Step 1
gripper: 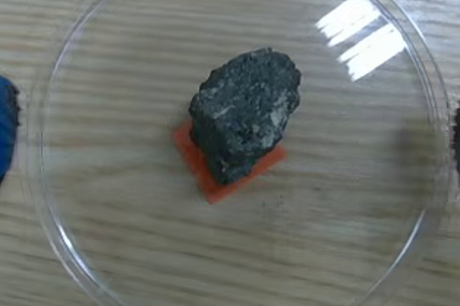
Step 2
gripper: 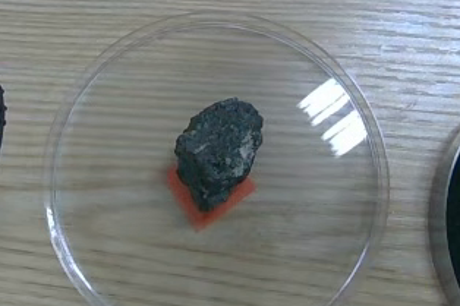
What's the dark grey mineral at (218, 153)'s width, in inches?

0.8

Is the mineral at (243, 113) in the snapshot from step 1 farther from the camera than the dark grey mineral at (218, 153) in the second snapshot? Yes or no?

No

